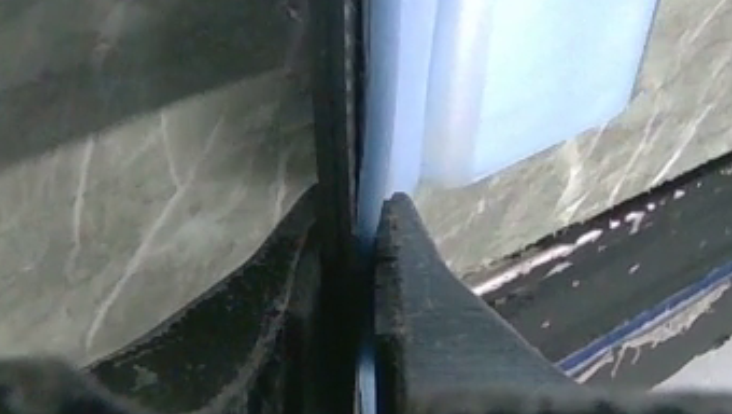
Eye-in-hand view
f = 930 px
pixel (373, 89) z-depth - 0.129 metres
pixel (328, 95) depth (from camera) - 0.122 metres
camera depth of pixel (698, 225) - 0.332 metres
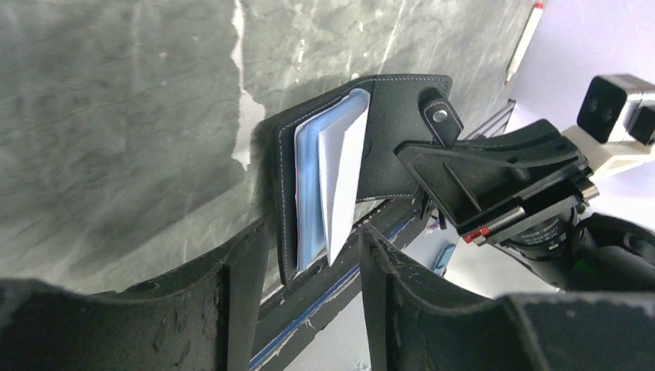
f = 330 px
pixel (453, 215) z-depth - 0.271 metres
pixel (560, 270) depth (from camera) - 0.281 metres
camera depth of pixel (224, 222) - 0.170 metres
